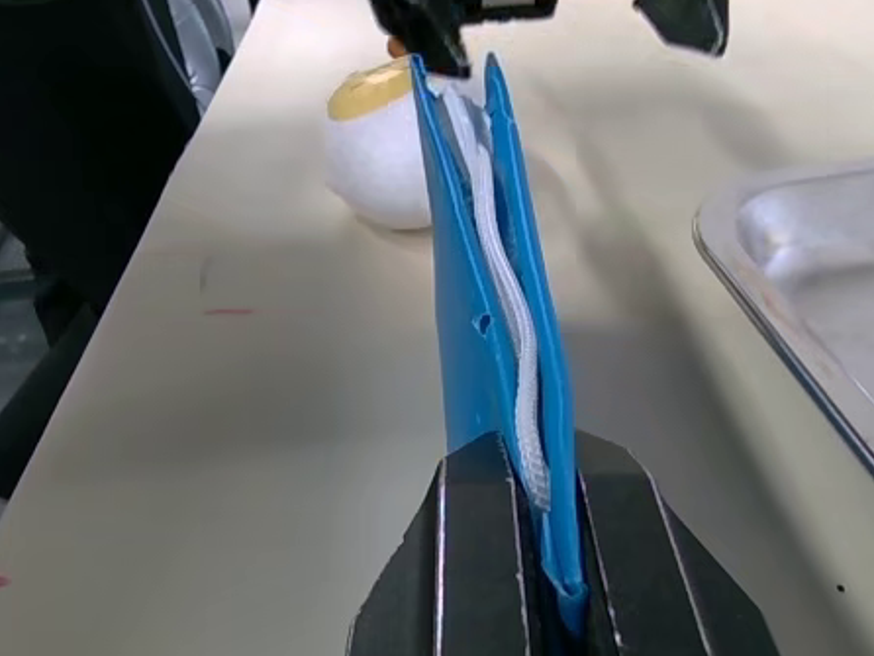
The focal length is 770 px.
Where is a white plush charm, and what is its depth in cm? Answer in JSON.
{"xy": [375, 157], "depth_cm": 26.8}
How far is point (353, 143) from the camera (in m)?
0.27
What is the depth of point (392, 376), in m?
0.22
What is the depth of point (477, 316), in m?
0.11
